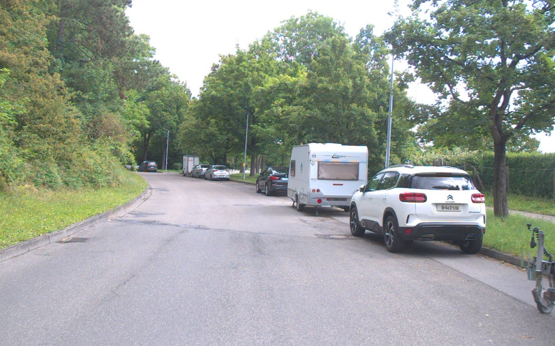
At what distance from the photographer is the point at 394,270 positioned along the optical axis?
8135 millimetres

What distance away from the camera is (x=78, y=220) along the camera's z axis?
41.1 ft

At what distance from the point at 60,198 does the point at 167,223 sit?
3.38 metres

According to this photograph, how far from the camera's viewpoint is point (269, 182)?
93.1 ft

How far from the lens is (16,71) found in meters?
14.7

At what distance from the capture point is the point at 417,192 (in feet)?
31.4

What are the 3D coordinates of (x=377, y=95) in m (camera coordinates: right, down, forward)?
(5.22, -3.89, 26.53)

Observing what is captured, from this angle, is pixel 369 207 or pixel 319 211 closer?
pixel 369 207

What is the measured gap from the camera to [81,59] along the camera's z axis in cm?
3115

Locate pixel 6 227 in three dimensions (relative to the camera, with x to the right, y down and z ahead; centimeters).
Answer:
(-509, 97, 965)

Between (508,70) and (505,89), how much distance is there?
34.4 inches

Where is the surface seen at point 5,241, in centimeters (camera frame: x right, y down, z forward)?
(-464, 111, 878)

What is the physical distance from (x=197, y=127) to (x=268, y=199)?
113 ft

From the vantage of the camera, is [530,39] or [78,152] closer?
[530,39]

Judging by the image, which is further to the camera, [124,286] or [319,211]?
[319,211]

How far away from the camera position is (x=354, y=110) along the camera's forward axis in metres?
26.2

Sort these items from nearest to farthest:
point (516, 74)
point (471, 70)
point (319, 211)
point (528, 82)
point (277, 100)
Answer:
point (528, 82) < point (471, 70) < point (516, 74) < point (319, 211) < point (277, 100)

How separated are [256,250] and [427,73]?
8.71 meters

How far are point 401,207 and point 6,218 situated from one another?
7488mm

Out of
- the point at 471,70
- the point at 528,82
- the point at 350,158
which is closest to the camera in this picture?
the point at 528,82

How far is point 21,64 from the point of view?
1499cm

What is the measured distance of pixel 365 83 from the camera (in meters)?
26.6

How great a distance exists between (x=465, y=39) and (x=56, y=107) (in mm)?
13297
